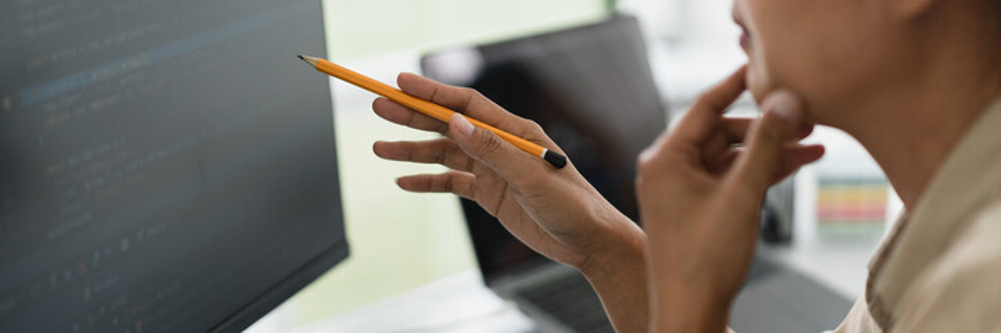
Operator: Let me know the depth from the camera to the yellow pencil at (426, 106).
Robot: 92.5 centimetres.
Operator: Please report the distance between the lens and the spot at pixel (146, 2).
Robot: 83.3 centimetres.
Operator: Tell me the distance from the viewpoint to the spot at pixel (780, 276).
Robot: 135.0 centimetres.
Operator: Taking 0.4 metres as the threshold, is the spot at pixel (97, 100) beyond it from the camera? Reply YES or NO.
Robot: YES.
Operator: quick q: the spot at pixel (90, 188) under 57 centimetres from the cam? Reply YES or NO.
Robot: NO.
